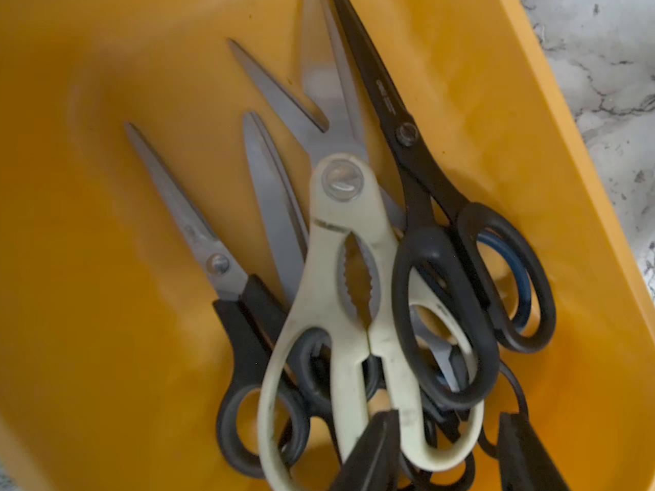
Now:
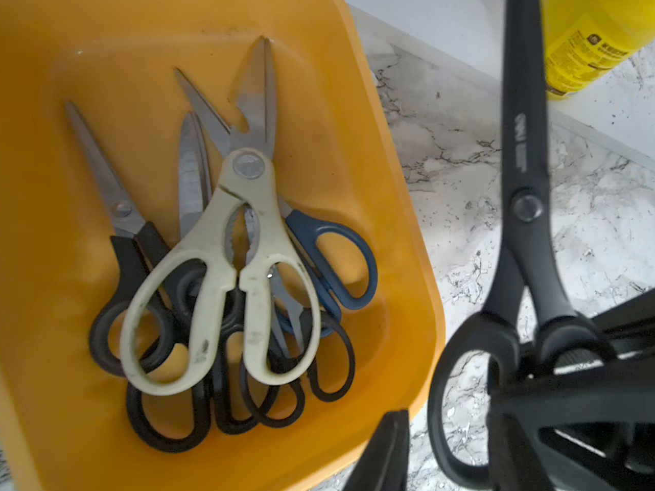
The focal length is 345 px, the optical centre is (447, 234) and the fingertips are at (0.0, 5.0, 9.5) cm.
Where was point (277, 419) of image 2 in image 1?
[444, 485]
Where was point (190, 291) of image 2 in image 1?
[313, 358]
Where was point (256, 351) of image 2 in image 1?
[412, 433]
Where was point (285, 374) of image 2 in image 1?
[453, 454]
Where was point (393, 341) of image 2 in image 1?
[563, 364]
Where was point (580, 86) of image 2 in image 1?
out of view
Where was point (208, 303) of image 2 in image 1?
[346, 387]
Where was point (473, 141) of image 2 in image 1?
[647, 77]
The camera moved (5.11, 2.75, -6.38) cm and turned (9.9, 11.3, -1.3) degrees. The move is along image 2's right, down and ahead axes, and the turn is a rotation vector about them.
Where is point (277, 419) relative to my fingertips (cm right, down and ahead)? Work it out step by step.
Same point in image 1: (444, 485)
Lens distortion: small
With the camera's turn undone = (444, 485) rotated by (-9.9, -11.3, 1.3) degrees = (361, 598)
Parallax in y = 598 - 419 = 179 px
Pixels from centre = 598 - 234 = 364 px
Depth = (focal length * move down - pixels from centre * move ahead) / parallax = (345 * 2.75 - 364 * (-6.38)) / 179 = (948.75 - (-2322.32)) / 179 = 3271.07 / 179 = 18.3 cm
Right of the camera: about -9.1 cm
Down from the camera: about 9.2 cm
Offset = (right, down, depth) - fingertips = (-9.1, 9.2, 18.3) - (0.0, 5.0, 9.5) = (-9.1, 4.2, 8.8) cm
Between the fingers? no
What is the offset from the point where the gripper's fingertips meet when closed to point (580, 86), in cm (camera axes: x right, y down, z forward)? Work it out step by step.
Same point in image 1: out of view, so can't triangulate
Depth: about 27.3 cm
Right of the camera: about 10.5 cm
Down from the camera: about -11.0 cm
Offset = (right, down, depth) - fingertips = (10.5, -11.0, 27.3) - (0.0, 5.0, 9.5) = (10.5, -16.0, 17.8) cm
Between the fingers? no
